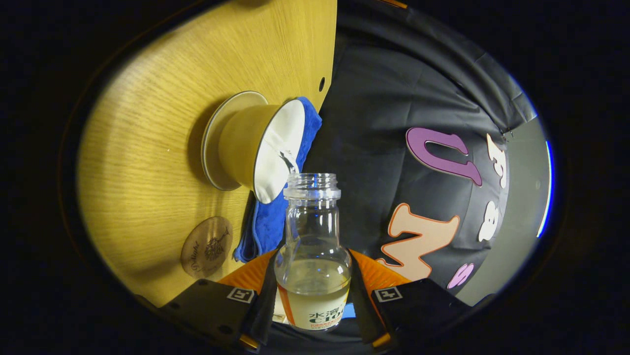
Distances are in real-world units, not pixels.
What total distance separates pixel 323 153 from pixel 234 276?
484 millimetres

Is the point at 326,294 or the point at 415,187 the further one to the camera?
the point at 415,187

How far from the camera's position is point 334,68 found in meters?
0.471

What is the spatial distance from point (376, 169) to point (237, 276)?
0.492 m

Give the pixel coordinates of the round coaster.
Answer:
(206,246)

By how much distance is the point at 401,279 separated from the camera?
0.245 ft

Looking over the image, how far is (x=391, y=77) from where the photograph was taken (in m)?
0.458

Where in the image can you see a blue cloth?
[268,222]

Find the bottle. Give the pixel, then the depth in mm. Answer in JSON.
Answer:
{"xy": [313, 256], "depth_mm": 99}

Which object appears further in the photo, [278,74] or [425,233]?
[425,233]

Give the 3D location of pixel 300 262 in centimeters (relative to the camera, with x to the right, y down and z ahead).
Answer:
(-1.1, 6.4, 9.7)

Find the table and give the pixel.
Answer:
[147, 148]

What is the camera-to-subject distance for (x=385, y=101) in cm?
46.0

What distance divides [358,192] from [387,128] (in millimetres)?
267

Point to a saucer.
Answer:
(217, 133)

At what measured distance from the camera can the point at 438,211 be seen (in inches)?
16.58

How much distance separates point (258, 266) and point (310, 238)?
0.168 feet

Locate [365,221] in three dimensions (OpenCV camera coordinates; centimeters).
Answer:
(15.7, 14.4, 46.2)

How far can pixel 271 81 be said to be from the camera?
17.5 centimetres

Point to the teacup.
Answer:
[260, 145]

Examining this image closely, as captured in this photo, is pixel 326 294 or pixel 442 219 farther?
pixel 442 219

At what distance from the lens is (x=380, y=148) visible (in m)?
0.489

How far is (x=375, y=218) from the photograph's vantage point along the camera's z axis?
459 millimetres
